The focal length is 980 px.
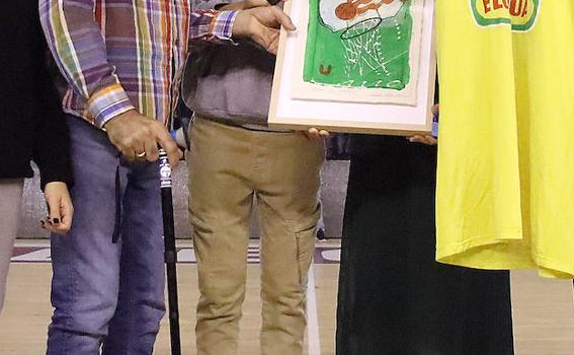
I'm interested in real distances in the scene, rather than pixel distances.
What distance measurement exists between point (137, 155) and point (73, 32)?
0.30 meters

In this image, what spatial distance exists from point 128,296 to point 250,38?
0.71 meters

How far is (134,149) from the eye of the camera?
2143mm

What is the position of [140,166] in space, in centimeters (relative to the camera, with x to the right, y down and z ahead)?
(-35, -3, 237)

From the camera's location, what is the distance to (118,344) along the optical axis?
97.7 inches

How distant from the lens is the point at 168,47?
238 cm

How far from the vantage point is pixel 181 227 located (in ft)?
31.7

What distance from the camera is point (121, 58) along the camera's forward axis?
2.30 m

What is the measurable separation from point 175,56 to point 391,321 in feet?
2.75

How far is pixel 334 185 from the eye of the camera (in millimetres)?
9336

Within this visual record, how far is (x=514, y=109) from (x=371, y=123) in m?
0.35

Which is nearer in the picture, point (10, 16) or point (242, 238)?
point (10, 16)

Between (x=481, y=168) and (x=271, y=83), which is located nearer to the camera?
(x=481, y=168)

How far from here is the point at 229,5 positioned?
265cm

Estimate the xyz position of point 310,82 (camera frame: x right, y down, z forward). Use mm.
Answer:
(59, -240, 2476)

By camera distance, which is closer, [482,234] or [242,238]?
[482,234]

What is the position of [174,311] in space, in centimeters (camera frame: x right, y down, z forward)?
(-24, 28, 213)

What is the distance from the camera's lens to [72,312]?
2284 mm

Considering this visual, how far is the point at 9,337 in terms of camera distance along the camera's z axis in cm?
483

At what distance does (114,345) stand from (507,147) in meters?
1.07

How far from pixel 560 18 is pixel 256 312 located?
11.9ft
